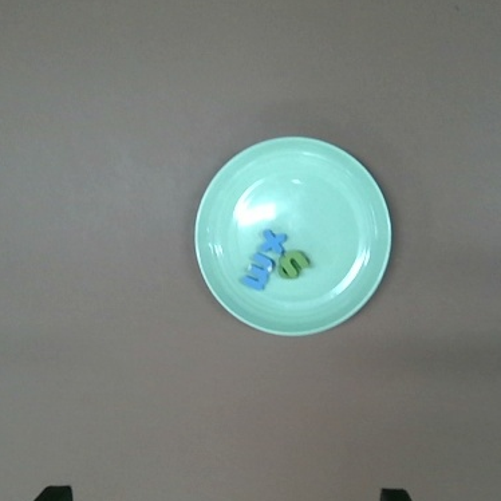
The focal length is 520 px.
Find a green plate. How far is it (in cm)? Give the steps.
Location: (298, 188)
Endpoints: (293, 137), (293, 334)
Size in the image = 334 - 137 = 197 px
True size ≈ 20.0 cm
Distance from the camera = focal length * true size / size in the image = 520 * 20.0 / 197 = 52.8 cm
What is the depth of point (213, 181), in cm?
53.2
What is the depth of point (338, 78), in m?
0.518
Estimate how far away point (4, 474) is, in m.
0.656
